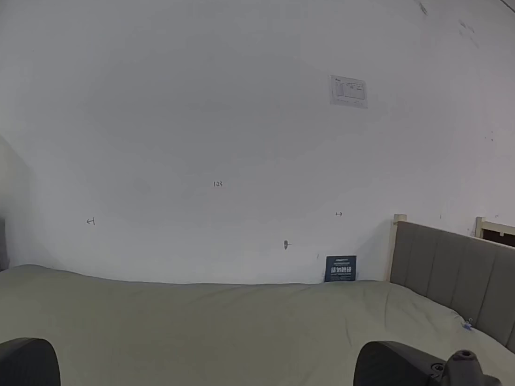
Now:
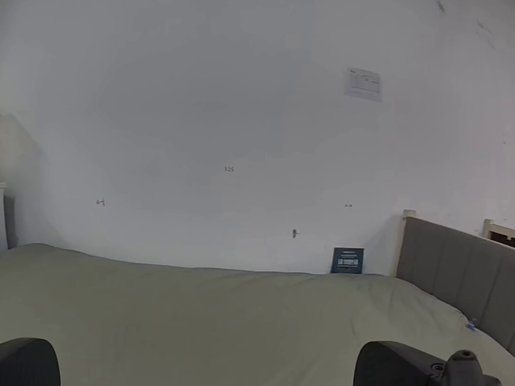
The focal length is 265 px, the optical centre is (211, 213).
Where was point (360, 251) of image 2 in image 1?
[352, 258]
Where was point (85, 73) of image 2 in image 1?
[71, 91]
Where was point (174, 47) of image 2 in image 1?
[159, 63]
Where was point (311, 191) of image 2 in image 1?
[301, 202]
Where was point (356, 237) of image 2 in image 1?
[348, 245]
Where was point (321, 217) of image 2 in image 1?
[312, 227]
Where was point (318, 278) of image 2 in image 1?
[312, 288]
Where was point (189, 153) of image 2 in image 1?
[177, 169]
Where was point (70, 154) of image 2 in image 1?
[59, 174]
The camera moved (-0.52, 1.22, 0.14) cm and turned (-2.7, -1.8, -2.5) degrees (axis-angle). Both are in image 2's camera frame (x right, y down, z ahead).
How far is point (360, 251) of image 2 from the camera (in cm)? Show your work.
In image 1: (352, 258)
Lens distortion: too large to triangulate
Depth ~ 122.6 cm
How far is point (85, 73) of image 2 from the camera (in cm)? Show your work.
In image 1: (71, 91)
Lens distortion: too large to triangulate
Depth ~ 119.7 cm
